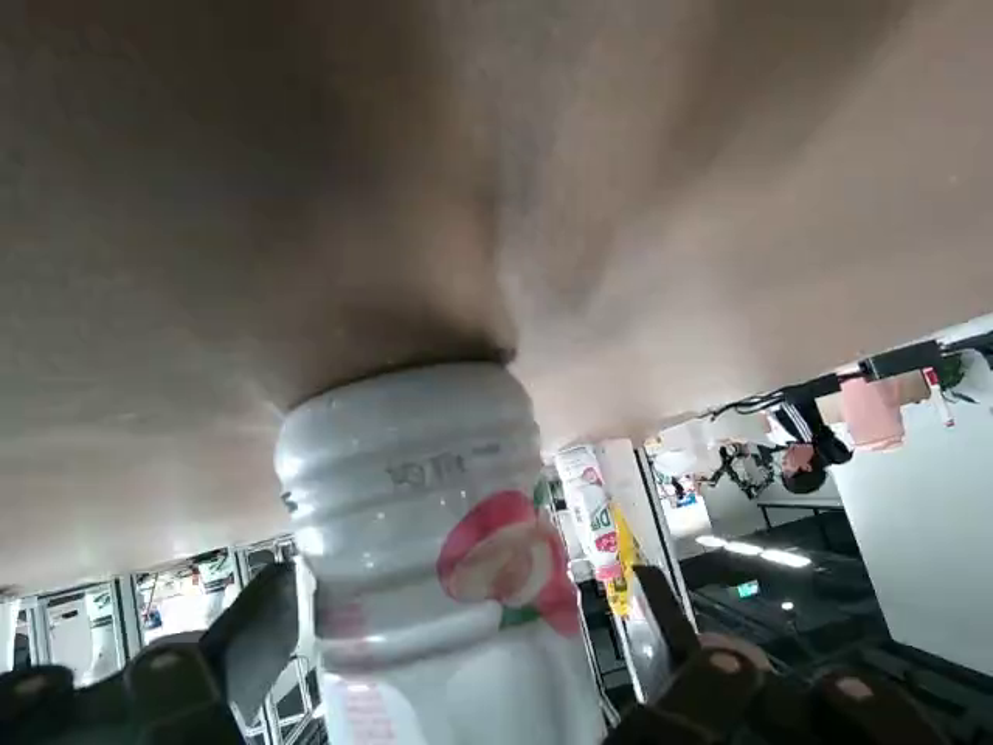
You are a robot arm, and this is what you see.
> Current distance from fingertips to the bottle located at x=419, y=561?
1.6 in.
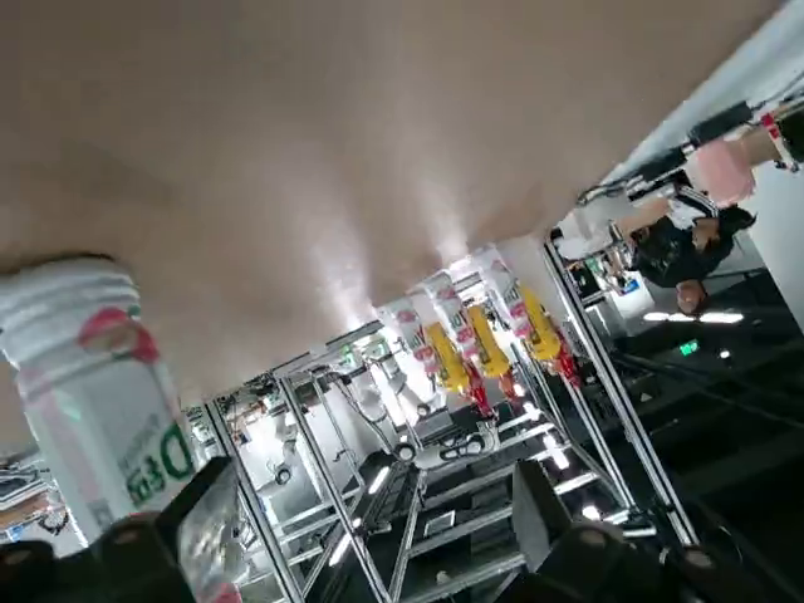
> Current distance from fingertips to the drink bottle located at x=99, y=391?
6.0 in.
